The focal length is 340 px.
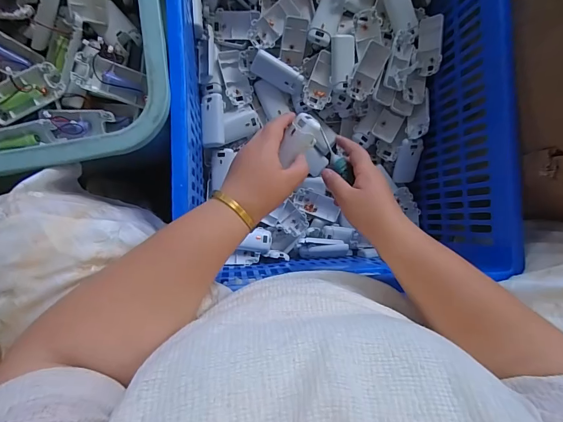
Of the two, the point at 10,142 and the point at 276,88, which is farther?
the point at 276,88

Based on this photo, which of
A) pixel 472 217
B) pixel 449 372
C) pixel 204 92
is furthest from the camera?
pixel 204 92

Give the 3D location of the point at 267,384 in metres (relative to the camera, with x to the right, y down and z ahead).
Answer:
(-0.009, 0.114, 0.227)

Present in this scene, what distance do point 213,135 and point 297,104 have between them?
165 millimetres

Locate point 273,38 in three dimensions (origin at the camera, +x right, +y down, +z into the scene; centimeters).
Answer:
(-1.4, -29.7, 59.3)

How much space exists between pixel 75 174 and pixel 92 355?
249 mm

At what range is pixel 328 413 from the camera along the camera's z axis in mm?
202

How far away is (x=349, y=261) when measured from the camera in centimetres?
64.0

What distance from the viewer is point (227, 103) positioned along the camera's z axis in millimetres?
616

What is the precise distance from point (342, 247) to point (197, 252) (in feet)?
1.22

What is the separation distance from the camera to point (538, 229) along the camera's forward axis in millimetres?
510

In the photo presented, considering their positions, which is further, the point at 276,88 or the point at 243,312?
the point at 276,88

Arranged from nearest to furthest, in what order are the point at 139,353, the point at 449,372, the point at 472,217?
the point at 449,372
the point at 139,353
the point at 472,217

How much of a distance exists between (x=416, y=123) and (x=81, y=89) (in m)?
0.54

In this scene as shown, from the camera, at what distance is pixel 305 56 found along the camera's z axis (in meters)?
0.60

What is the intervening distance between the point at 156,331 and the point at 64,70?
0.34 metres

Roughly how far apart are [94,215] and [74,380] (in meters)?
0.18

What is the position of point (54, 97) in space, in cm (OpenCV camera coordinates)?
(-28.5, -14.3, 43.3)

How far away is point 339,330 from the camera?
0.26 meters

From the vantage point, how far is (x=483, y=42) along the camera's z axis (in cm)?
48.9

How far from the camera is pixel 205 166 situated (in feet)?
2.09

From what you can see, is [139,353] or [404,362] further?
[139,353]

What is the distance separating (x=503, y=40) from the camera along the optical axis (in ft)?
1.50
